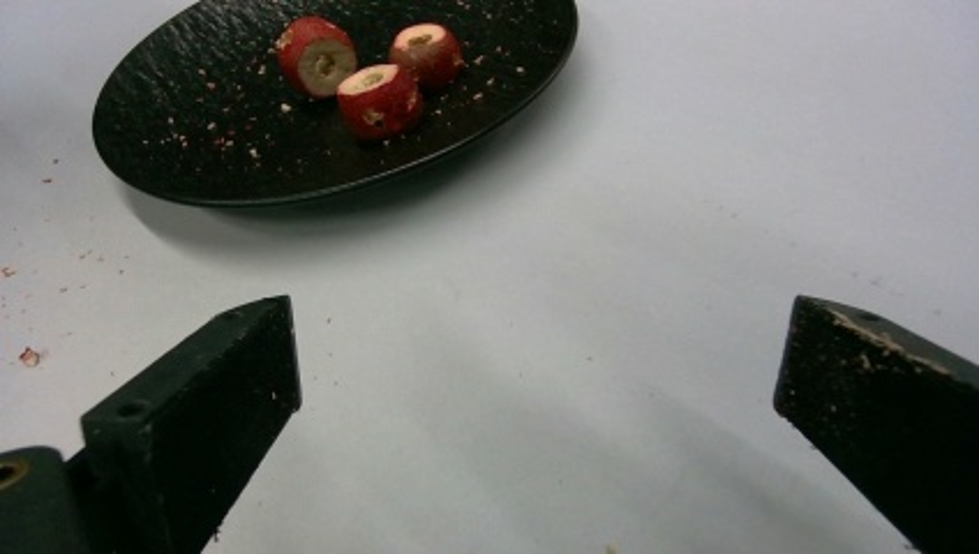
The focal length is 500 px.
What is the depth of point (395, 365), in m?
0.142
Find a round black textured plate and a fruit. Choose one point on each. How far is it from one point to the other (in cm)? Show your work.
Round black textured plate: pixel (213, 137), depth ≈ 20.2 cm
Fruit: pixel (426, 49), depth ≈ 19.5 cm
Difference in the image plane ≈ 9.3 cm
Depth difference = 20.2 - 19.5 = 0.7 cm
Distance = sqrt(difference in the image plane^2 + depth difference^2) = sqrt(9.3^2 + 0.7^2) = 9.3 cm
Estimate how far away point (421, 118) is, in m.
0.191
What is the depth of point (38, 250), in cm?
19.2
